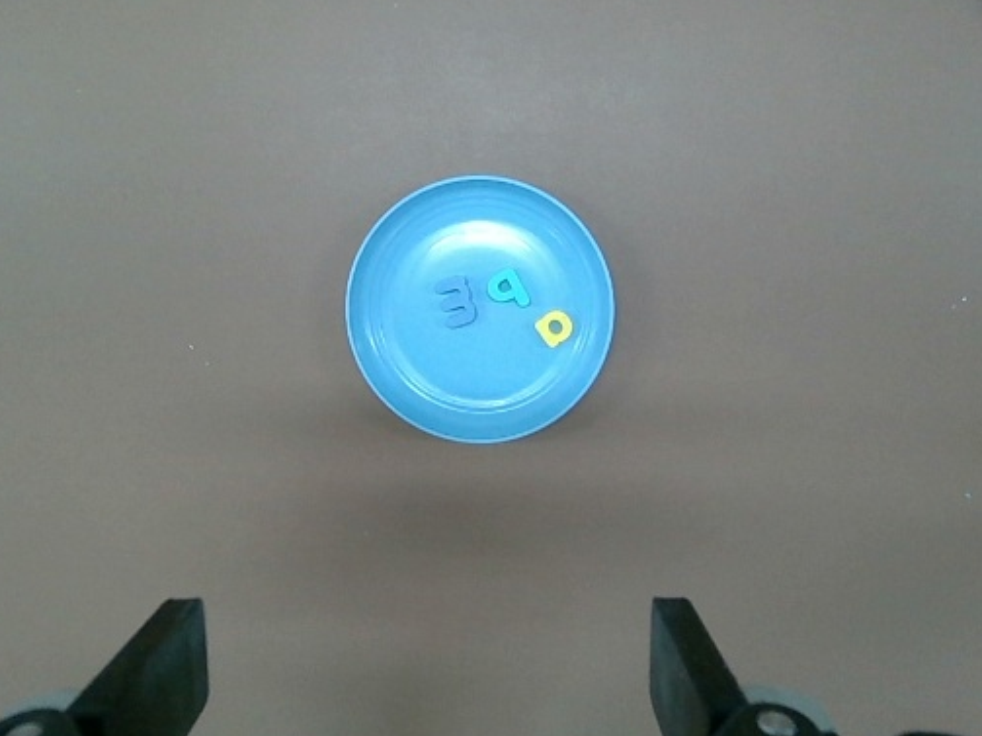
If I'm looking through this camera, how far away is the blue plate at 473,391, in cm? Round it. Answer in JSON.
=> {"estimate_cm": 57}
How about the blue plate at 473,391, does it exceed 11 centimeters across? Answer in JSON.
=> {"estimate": true}
